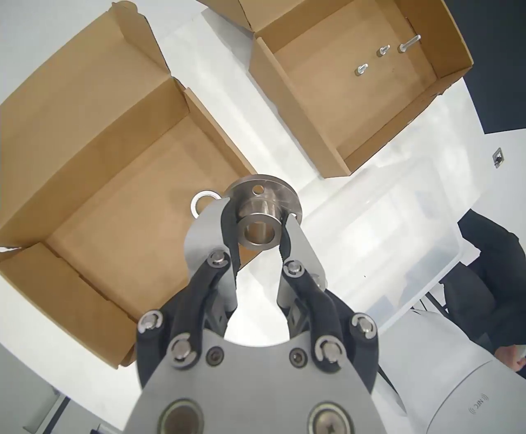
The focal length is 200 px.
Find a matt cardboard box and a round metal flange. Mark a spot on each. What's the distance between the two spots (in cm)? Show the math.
Matt cardboard box: pixel (108, 149), depth ≈ 23.8 cm
Round metal flange: pixel (261, 199), depth ≈ 12.4 cm
Gap across the image ≈ 20.3 cm
Depth gap = 23.8 − 12.4 = 11.4 cm
Straight-line distance = √(gap across the image² + depth gap²) = √(20.3² + 11.4²) = 23.3 cm
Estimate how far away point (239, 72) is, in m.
0.289
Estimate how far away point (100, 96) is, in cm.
23.4
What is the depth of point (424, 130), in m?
0.365
